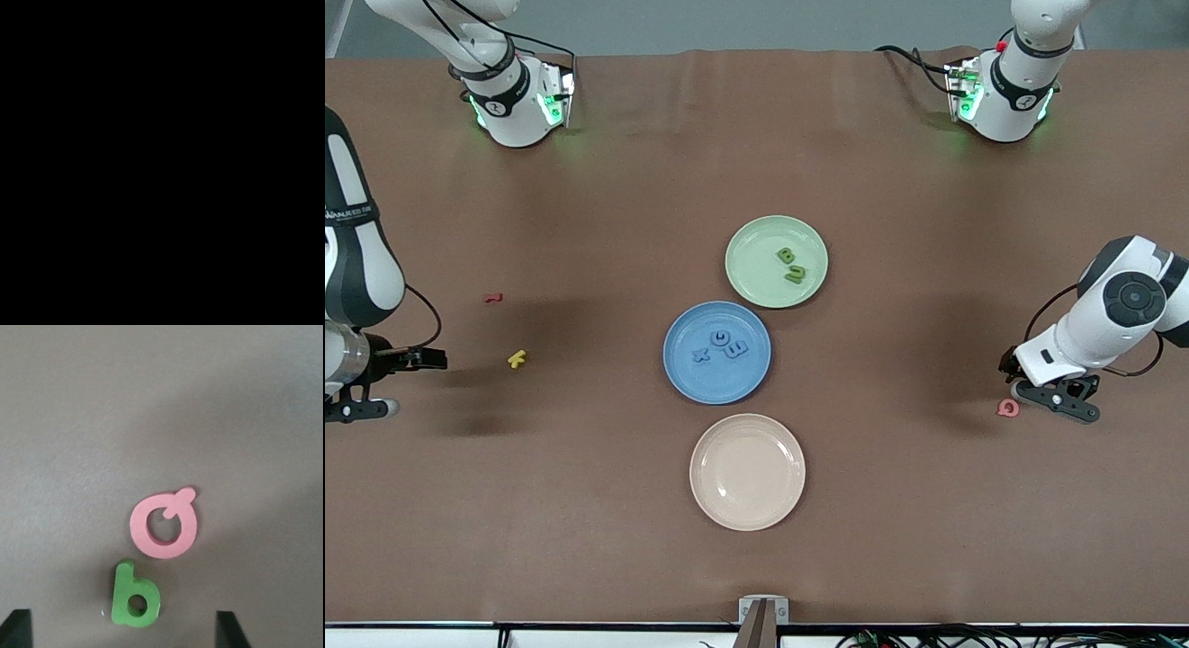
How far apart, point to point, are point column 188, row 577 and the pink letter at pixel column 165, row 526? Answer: approx. 2.9 centimeters
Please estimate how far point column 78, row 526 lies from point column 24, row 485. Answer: approx. 3.5 centimeters
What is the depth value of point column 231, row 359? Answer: approx. 17.9 centimeters
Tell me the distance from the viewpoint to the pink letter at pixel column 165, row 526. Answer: approx. 18.7 centimeters
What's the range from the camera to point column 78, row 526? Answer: approx. 18.9 centimeters
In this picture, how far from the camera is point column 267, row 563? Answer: approx. 18.5 centimeters
